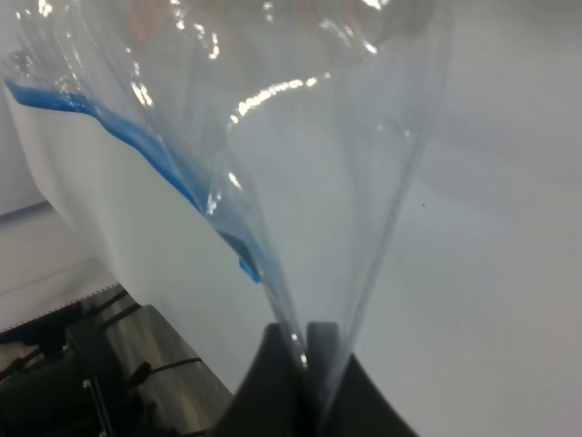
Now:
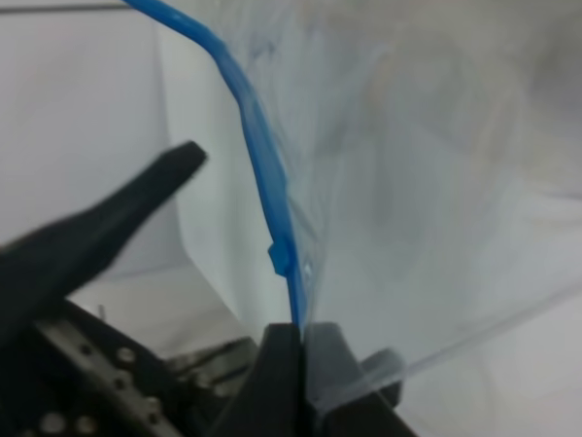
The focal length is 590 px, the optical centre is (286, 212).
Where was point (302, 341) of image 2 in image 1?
on the gripper
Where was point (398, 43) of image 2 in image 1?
out of view
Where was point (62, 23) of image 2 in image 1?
out of view
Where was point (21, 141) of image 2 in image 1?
out of view
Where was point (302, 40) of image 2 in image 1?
out of view
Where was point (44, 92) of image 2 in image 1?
out of view
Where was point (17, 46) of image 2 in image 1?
out of view
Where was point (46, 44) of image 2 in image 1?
out of view
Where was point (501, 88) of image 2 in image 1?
out of view
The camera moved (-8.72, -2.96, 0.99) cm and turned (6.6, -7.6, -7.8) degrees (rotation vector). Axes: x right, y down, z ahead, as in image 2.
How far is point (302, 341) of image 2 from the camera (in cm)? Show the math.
In image 1: it moves with the camera, so can't triangulate
Depth: about 10.6 cm
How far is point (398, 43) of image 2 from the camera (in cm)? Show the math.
In image 1: out of view, so can't triangulate
Depth: about 33.1 cm
